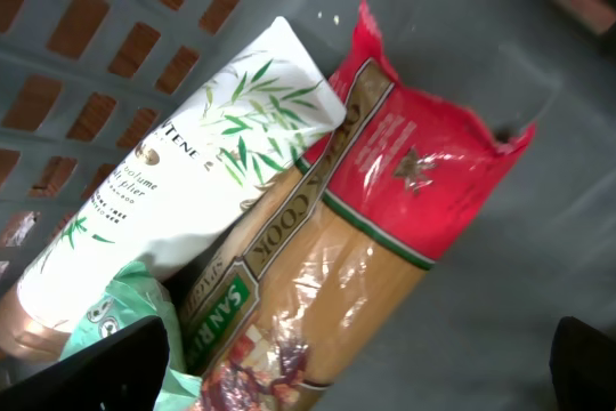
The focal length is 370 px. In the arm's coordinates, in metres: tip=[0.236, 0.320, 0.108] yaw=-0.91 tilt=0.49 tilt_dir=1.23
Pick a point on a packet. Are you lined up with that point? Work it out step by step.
Packet: at (327, 252)
Spot straight below the gripper: (392, 282)
Offset right in the image ~ -0.026 m
Offset up in the image ~ 0.012 m
Image right, in the arm's axes = (cos(yaw), sin(yaw)) = (cos(-0.91), sin(-0.91)) = (0.614, -0.790)
Image up, in the arm's axes = (-sin(yaw), cos(yaw)) = (0.790, 0.614)
Move = offset right * image right + offset up * image up = -0.026 * (0.614, -0.790) + 0.012 * (0.790, 0.614) = (-0.006, 0.028) m
New position = tip + move = (0.236, 0.320) + (-0.006, 0.028) = (0.230, 0.348) m
Length of the move = sqrt((-0.006)**2 + 0.028**2) = 0.029 m
Lined up (within 0.02 m)? 0.029 >= 0.02, so no
